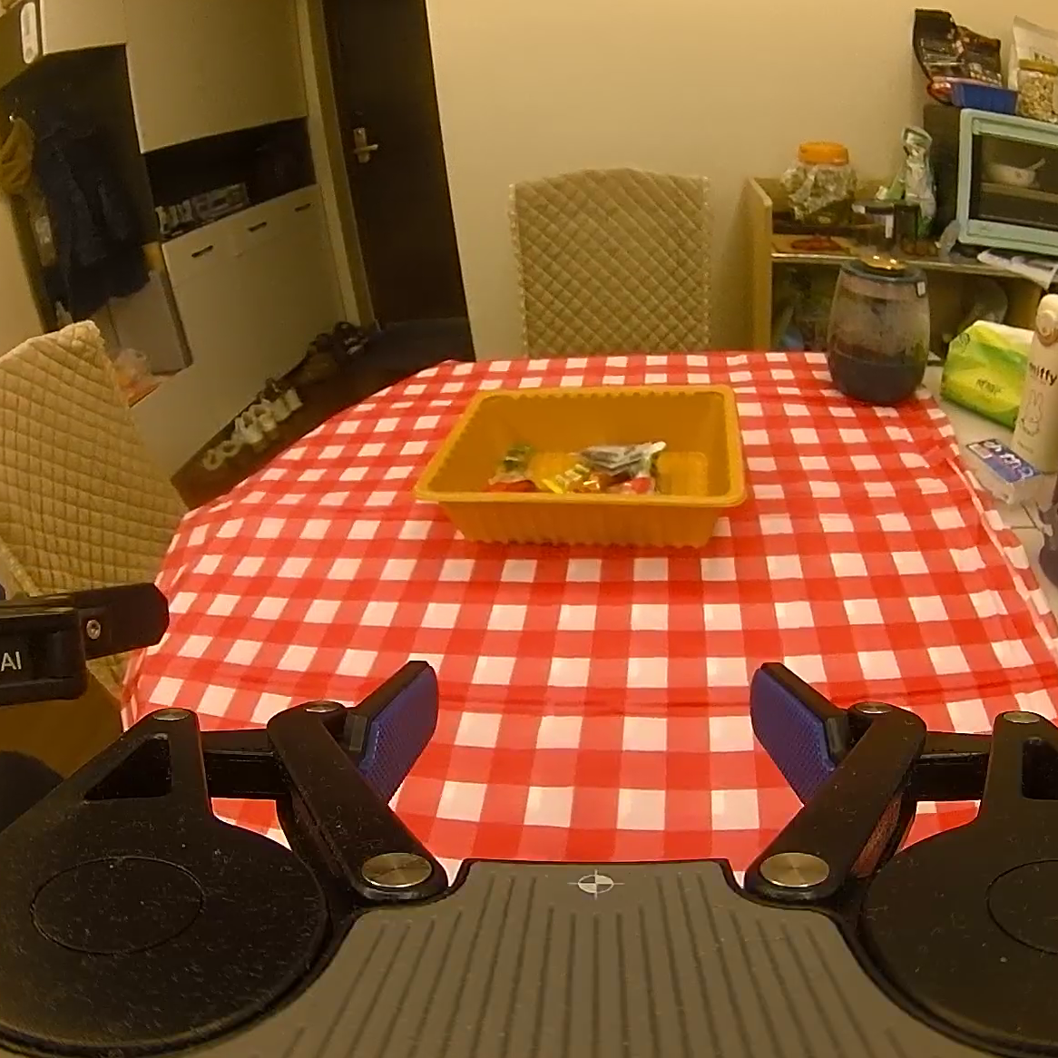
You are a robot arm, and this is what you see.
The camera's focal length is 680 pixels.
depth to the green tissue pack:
707 millimeters
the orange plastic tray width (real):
272 millimeters
